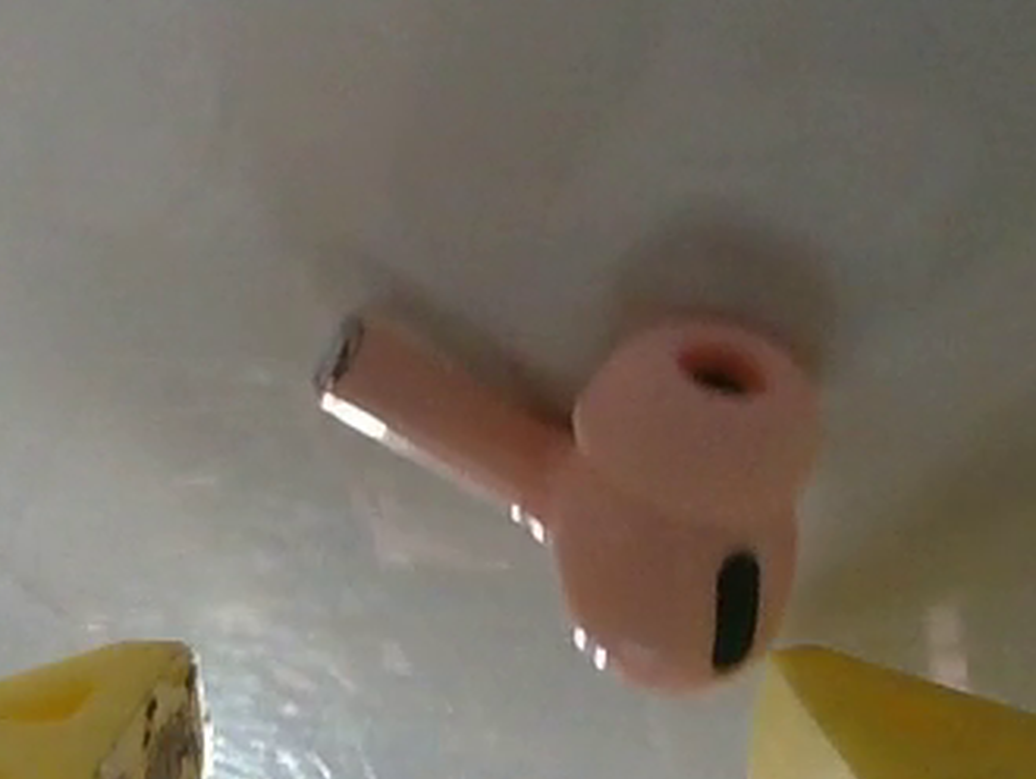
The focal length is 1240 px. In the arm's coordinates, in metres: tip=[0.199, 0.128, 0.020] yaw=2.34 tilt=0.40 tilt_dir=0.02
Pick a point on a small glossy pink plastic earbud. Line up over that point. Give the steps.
Small glossy pink plastic earbud: at (663, 497)
Where the gripper would land: (504, 610)
Offset right in the image ≈ 0.012 m
Offset up in the image ≈ 0.032 m
Image right, in the arm's axes = (cos(yaw), sin(yaw)) = (cos(2.34), sin(2.34)) = (-0.696, 0.718)
Image up, in the arm's axes = (-sin(yaw), cos(yaw)) = (-0.718, -0.696)
Move = offset right × image right + offset up × image up = 0.012 × (-0.696, 0.718) + 0.032 × (-0.718, -0.696) = (-0.031, -0.014) m
Target = tip + move = (0.199, 0.128) + (-0.031, -0.014) = (0.168, 0.114) m
Length of the move = √((-0.031)² + (-0.014)²) = 0.034 m
Lined up before moving (within 0.02 m)? 0.034 ≥ 0.02, so no
